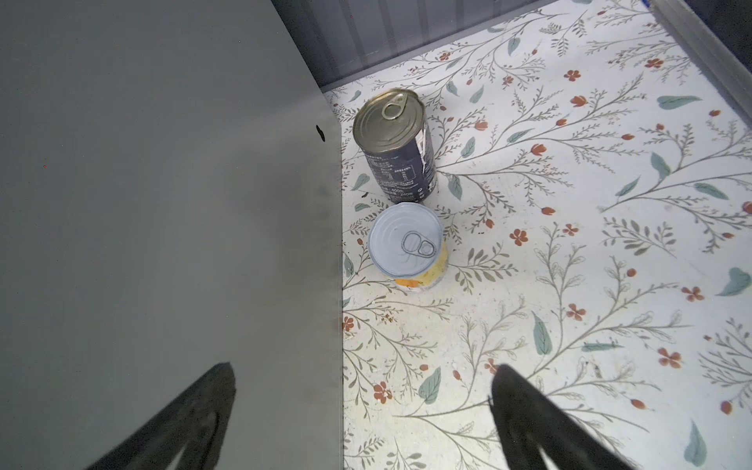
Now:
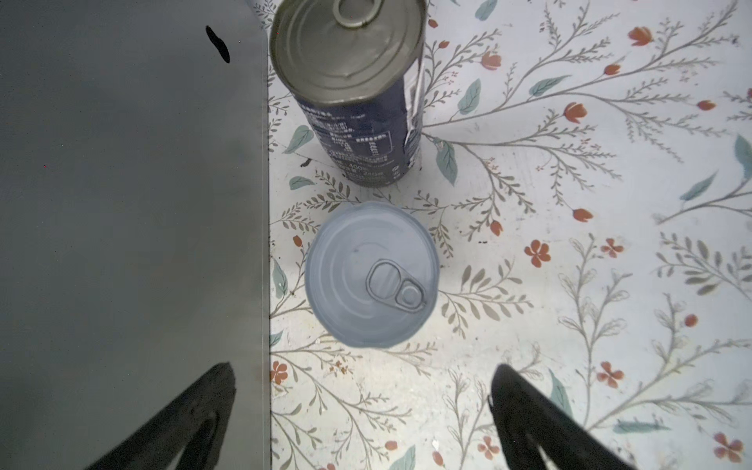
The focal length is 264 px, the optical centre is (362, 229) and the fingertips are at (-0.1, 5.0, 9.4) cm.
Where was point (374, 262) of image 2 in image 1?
[406, 233]
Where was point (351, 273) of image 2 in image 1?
[393, 241]
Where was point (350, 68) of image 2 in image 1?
[390, 136]
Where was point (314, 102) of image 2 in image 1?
[373, 152]
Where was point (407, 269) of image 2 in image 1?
[424, 235]
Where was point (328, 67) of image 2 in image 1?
[379, 137]
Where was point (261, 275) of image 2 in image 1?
[337, 263]
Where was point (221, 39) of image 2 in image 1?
[322, 130]
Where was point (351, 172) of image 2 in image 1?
[393, 195]
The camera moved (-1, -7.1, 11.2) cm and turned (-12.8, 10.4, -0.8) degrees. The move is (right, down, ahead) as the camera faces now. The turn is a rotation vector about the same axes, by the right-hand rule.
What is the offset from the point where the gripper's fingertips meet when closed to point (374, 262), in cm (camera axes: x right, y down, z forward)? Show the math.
Match in image 1: (406, 233)
Lens distortion: small
With the camera's turn undone = (406, 233) rotated by (12.8, -10.4, 0.8) degrees = (358, 174)
Disparity in y = 174 - 262 = -88 px
Pixels from centre = 174 - 229 = -55 px
Depth = (focal length * move down - pixels from centre * move ahead) / disparity = (264 * (-7.1) - (-55) * 11.2) / (-88) = (-1874.4 - (-616)) / (-88) = -1258.4 / (-88) = 14.3 cm
Right of the camera = (x - centre x) * depth / focal length = (374 - 362) * 14.3 / 264 = 0.7 cm
Down from the camera = (y - centre y) * depth / focal length = (262 - 229) * 14.3 / 264 = 1.8 cm
From the fingertips = (right, down, depth) - fingertips = (0.7, 1.8, 14.3) - (-0.1, 5.0, 9.4) = (0.8, -3.2, 4.9) cm
Between the fingers? no
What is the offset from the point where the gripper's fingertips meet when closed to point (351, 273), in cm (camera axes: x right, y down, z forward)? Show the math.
Match in image 1: (393, 241)
Lens distortion: small
With the camera's turn undone = (393, 241) rotated by (12.8, -10.4, 0.8) degrees = (345, 182)
Disparity in y = 182 - 273 = -91 px
Pixels from centre = 182 - 229 = -47 px
Depth = (focal length * move down - pixels from centre * move ahead) / disparity = (264 * (-7.1) - (-47) * 11.2) / (-91) = (-1874.4 - (-526.4)) / (-91) = -1348 / (-91) = 14.8 cm
Right of the camera ~ -0.6 cm
Down from the camera ~ 2.3 cm
From the fingertips = (right, down, depth) - fingertips = (-0.6, 2.3, 14.8) - (-0.1, 5.0, 9.4) = (-0.5, -2.7, 5.4) cm
Between the fingers? no
